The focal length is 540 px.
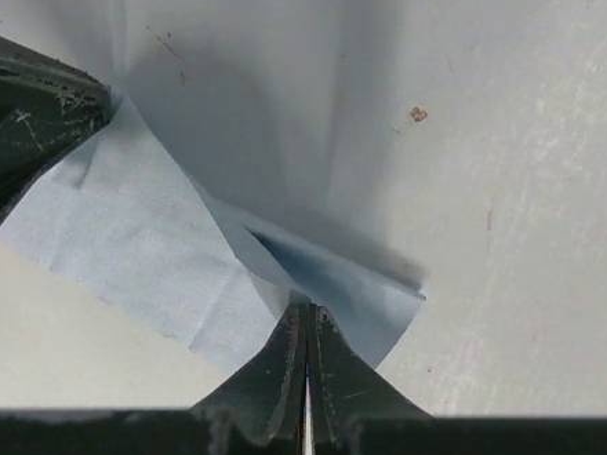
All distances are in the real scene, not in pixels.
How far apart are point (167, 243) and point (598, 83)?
13.7cm

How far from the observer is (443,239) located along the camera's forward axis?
162 millimetres

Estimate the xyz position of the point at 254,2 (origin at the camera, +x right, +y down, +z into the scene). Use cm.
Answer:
(-1.3, -5.9, 14.4)

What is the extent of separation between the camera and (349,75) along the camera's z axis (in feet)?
0.484

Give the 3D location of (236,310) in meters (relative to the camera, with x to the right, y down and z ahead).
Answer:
(-0.024, 0.030, 0.190)

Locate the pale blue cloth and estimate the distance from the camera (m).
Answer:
[142, 246], 0.186 m

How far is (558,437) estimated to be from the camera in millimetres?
33

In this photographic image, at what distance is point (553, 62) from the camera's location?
13.6 cm

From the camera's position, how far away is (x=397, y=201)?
0.160 metres

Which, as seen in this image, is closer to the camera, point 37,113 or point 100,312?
point 37,113

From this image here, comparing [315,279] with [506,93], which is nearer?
[506,93]

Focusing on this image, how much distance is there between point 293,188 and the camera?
0.165 m

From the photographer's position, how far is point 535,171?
0.487 ft

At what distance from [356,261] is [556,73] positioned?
3.02 inches

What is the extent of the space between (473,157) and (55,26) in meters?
0.125

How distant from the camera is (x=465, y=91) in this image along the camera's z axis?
0.471ft

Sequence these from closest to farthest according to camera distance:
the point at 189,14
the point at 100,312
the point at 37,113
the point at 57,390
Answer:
1. the point at 37,113
2. the point at 189,14
3. the point at 100,312
4. the point at 57,390

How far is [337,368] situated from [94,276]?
128 mm
